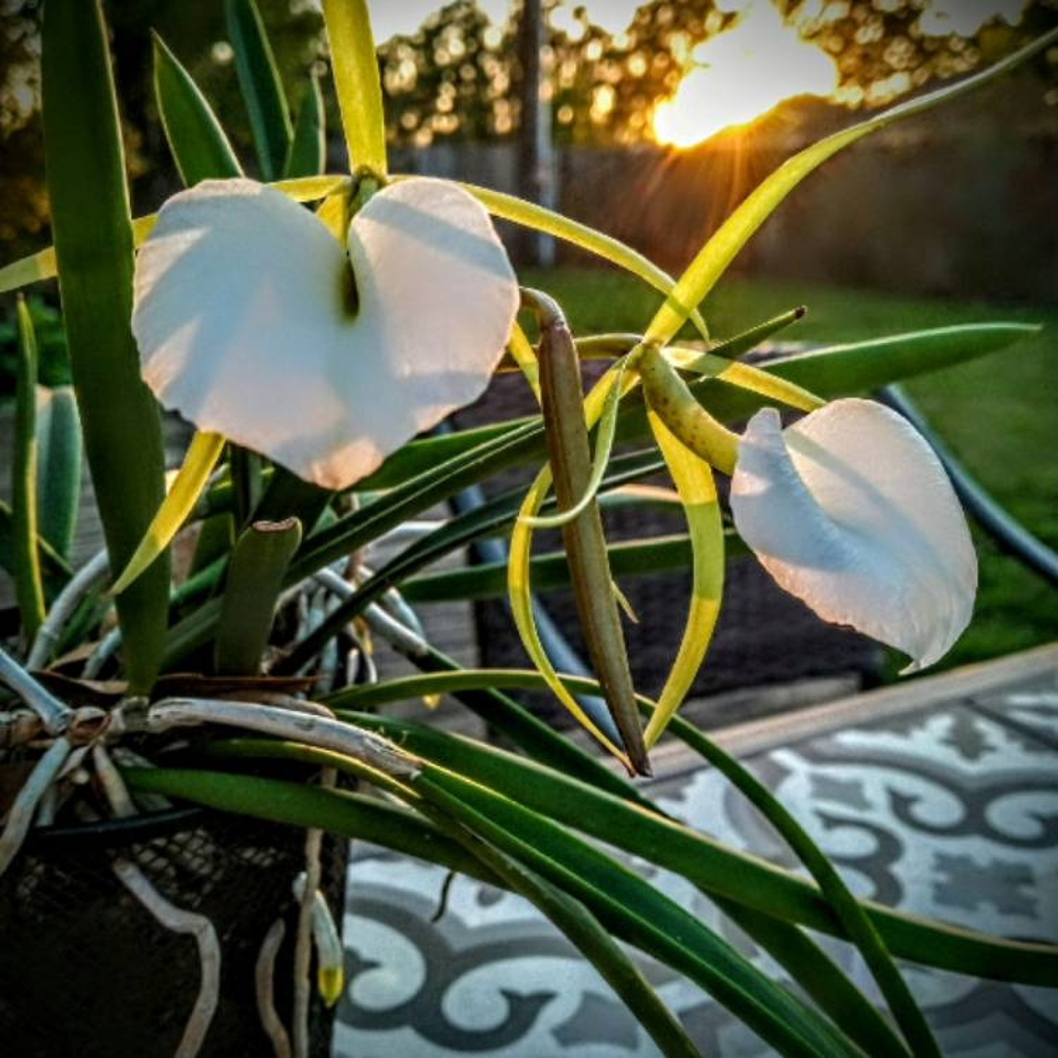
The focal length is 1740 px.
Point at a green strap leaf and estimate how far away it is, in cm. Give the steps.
Pixel: (734, 402)
Opposite edges: (367, 481), (1038, 329)
Apparent size = √((1038 - 367)² + (481 - 329)²) = 688 px
True size ≈ 13.4 cm
Distance = focal length · true size / apparent size = 1740 · 13.4 / 688 = 33.9 cm
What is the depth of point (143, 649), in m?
0.326
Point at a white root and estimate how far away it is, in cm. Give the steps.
Pixel: (285, 730)
Opposite edges: (116, 718), (418, 761)
Apparent size = √((418 - 116)² + (761 - 718)²) = 305 px
True size ≈ 5.4 cm
Distance = focal length · true size / apparent size = 1740 · 5.4 / 305 = 30.8 cm
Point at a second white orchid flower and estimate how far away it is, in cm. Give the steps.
Pixel: (858, 524)
Opposite edges: (756, 414), (959, 634)
Apparent size = √((959 - 756)² + (634 - 414)²) = 299 px
True size ≈ 4.1 cm
Distance = focal length · true size / apparent size = 1740 · 4.1 / 299 = 23.9 cm
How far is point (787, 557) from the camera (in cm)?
23.2
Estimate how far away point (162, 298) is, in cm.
22.5
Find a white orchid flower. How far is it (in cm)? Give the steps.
Pixel: (322, 319)
Opposite edges: (133, 325), (517, 311)
Apparent size = √((517 - 133)² + (325 - 311)²) = 384 px
True size ≈ 5.0 cm
Distance = focal length · true size / apparent size = 1740 · 5.0 / 384 = 22.7 cm
